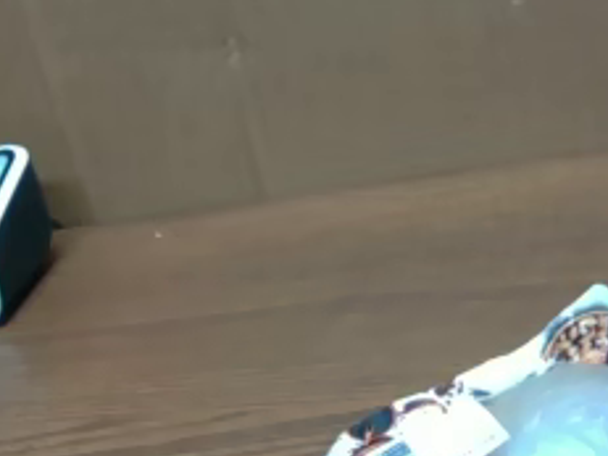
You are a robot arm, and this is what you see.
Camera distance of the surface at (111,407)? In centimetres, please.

Estimated at 44.6 centimetres.

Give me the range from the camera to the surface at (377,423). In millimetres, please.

The depth is 358 millimetres.

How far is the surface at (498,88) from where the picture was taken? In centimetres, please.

About 59.1 centimetres.

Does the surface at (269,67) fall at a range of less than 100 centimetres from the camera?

Yes

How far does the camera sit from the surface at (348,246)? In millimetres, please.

About 554 millimetres from the camera.

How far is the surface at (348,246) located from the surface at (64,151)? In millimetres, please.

253 millimetres or so.

